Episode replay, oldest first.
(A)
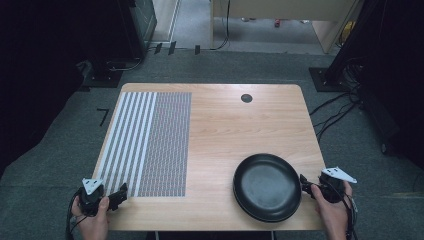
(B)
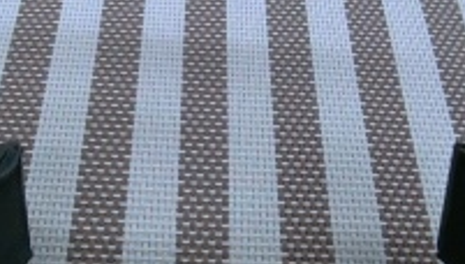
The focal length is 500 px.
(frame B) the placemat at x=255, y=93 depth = 5.0 inches
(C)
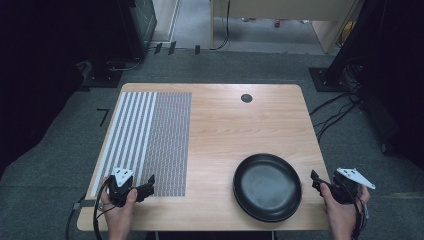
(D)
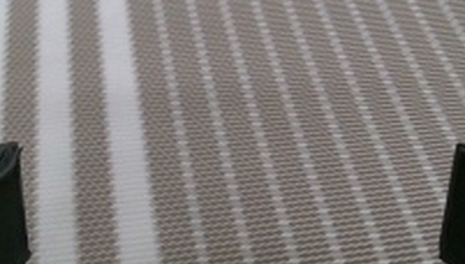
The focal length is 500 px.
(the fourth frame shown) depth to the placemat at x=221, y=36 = 7.4 inches
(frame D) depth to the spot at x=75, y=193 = 5.7 inches
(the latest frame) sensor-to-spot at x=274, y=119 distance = 6.7 inches
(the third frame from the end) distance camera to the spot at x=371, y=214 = 4.5 inches
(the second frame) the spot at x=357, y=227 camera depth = 4.4 inches
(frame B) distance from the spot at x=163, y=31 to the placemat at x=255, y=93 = 1.2 inches
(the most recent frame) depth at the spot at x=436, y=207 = 6.2 inches
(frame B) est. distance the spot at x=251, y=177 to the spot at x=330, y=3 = 2.4 inches
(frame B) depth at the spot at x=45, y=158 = 4.4 inches
